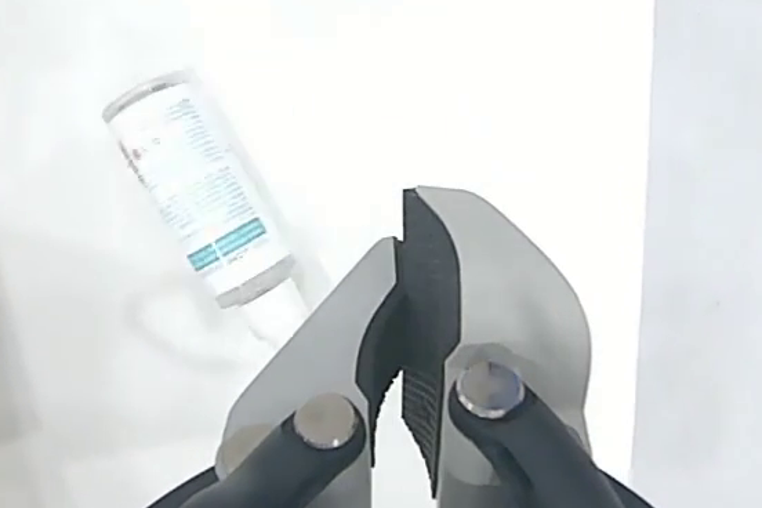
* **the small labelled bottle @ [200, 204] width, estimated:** 4.7 cm
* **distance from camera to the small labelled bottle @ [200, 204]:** 30.6 cm
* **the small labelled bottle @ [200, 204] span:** 11.1 cm
